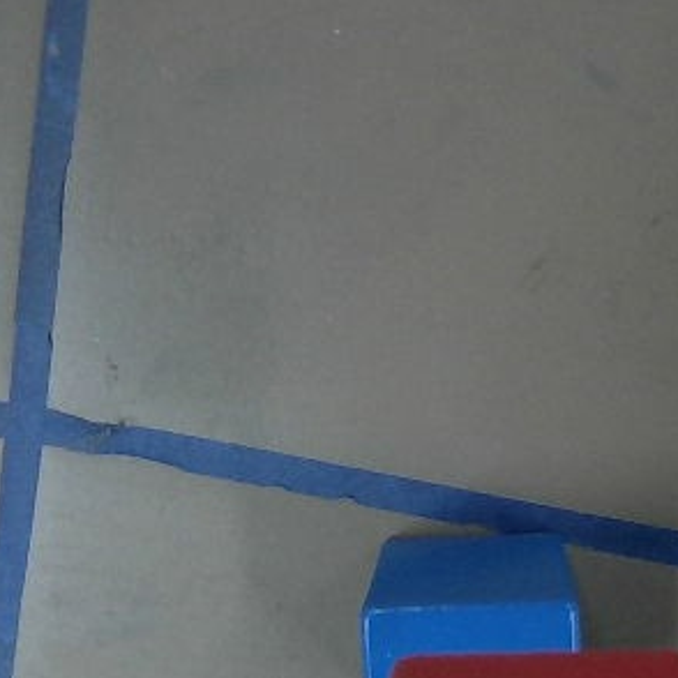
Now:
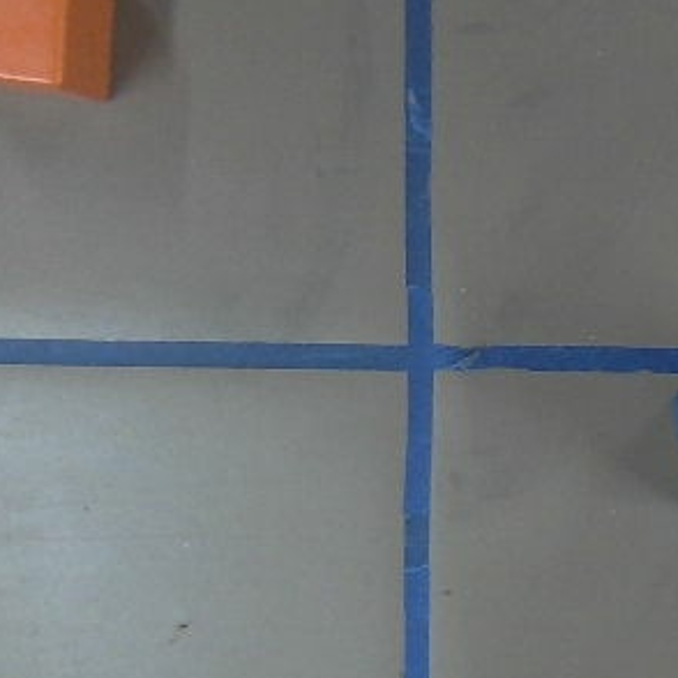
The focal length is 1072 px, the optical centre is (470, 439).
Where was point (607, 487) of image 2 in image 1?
[273, 650]
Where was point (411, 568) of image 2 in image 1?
out of view
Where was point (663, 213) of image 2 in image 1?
[401, 282]
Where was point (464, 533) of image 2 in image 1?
[63, 677]
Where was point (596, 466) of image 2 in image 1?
[260, 619]
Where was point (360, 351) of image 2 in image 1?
out of view
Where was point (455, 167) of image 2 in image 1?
[105, 159]
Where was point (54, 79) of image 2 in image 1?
out of view
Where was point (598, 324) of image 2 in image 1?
[287, 422]
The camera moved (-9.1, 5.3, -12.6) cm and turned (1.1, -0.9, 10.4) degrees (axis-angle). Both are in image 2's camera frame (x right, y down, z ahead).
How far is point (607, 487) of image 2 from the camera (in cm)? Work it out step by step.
Same point in image 1: (273, 650)
Lens distortion: small
With the camera's turn undone = (273, 650) rotated by (-1.1, 0.9, -10.4) degrees = (333, 701)
Disparity in x = 333 - 607 = -274 px
Pixels from centre = 333 - 470 = -137 px
Depth = (focal length * move right - pixels from centre * move ahead) / disparity = (1072 * (-9.1) - (-137) * (-12.6)) / (-274) = (-9755.2 - 1726.2) / (-274) = -11481.4 / (-274) = 41.9 cm
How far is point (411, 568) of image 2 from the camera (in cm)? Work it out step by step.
Same point in image 1: out of view, so can't triangulate
Depth by eye: about 42.3 cm
